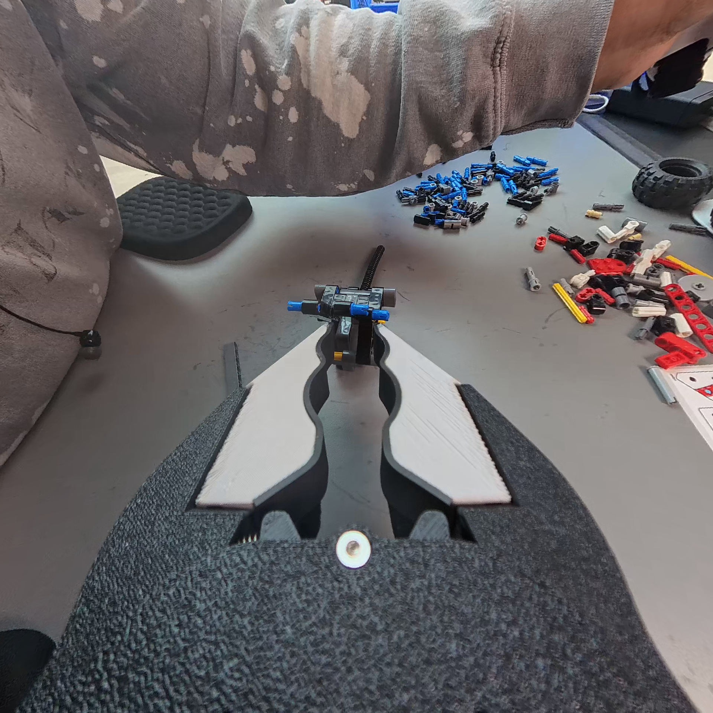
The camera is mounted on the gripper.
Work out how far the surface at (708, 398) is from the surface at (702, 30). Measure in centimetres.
22.1 centimetres
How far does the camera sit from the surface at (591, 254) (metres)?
0.252 metres
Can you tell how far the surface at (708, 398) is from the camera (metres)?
0.174 metres
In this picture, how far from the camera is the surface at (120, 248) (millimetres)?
332 millimetres
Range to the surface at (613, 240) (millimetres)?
257 millimetres
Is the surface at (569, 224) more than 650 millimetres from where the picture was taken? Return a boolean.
false
